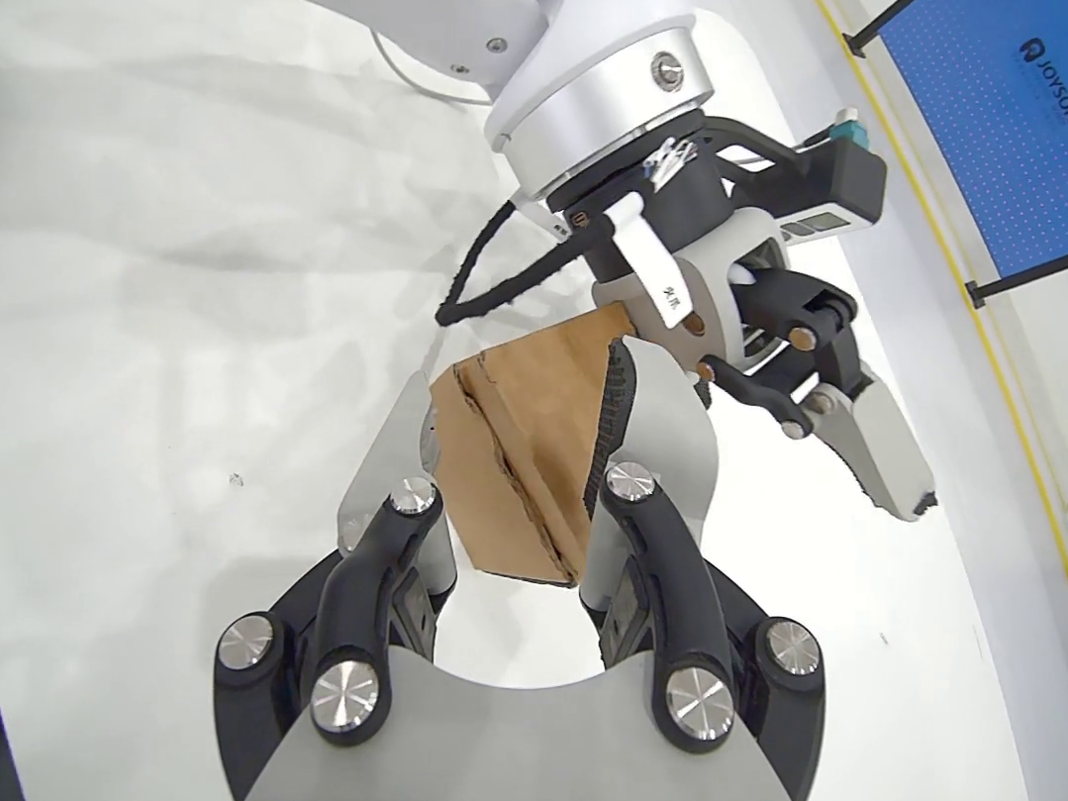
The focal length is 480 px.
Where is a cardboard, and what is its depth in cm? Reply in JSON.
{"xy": [515, 516], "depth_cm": 16.1}
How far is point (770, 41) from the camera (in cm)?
180.6
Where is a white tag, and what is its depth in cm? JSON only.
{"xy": [637, 244], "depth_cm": 12.3}
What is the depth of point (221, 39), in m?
0.228
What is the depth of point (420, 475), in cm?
9.6
